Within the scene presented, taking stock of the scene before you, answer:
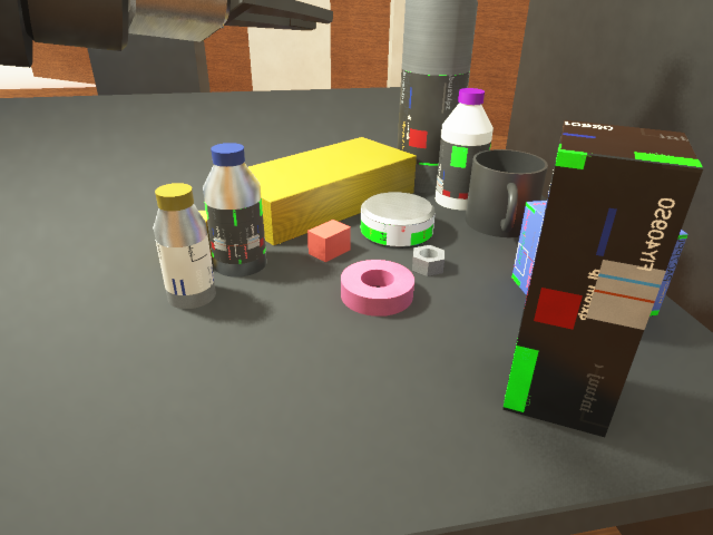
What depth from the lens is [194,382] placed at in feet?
1.325

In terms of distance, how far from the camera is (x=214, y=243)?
1.718 ft

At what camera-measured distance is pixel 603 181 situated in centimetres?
28.4

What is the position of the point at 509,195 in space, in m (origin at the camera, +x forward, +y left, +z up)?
(0.565, -0.163, 0.077)

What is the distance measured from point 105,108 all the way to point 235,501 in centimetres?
99.9

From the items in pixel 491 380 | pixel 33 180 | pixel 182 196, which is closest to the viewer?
pixel 491 380

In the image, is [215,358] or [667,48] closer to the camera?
[215,358]

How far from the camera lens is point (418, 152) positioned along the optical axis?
27.67 inches

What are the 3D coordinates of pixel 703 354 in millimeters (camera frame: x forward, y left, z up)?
(441, -289, -73)

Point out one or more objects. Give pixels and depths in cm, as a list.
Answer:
- nut [430,263]: 53.4 cm
- bottle [234,213]: 50.0 cm
- block [329,240]: 55.4 cm

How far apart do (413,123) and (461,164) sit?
0.089 meters

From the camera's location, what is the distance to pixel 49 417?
37.2 cm

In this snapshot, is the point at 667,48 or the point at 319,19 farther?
the point at 667,48

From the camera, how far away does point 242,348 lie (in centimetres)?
44.0

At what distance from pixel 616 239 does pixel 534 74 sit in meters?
1.111

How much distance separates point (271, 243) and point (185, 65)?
1208 mm

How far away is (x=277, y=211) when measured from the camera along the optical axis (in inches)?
22.68

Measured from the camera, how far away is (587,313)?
12.75 inches
